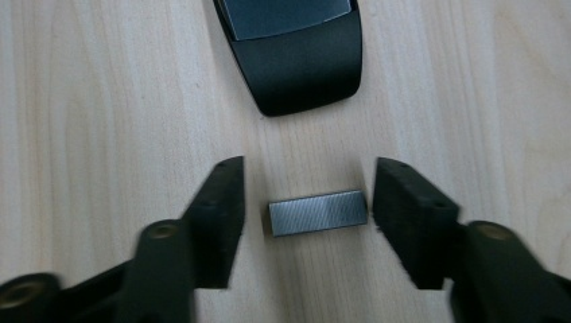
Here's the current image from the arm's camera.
What's the distance from my viewpoint to the spot at pixel (473, 59) in centimeters? Number only.

11.9

Please tell me the depth of the spot at pixel (423, 267) as seen from the camera. Answer in centimeters. Number only.

7.1

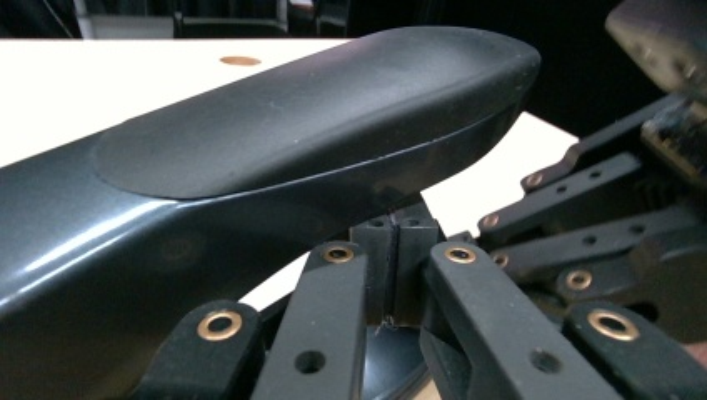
What's the distance from my viewpoint to the spot at pixel (392, 67) in centimeters? Number only.

9.2

Please tell me the depth of the spot at pixel (255, 65) as seen from the camera. Answer in centimeters. Number only.

40.2

